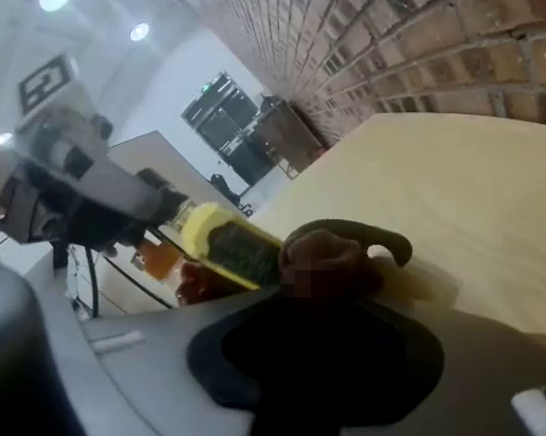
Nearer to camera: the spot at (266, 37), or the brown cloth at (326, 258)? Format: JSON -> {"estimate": "brown cloth at (326, 258)"}
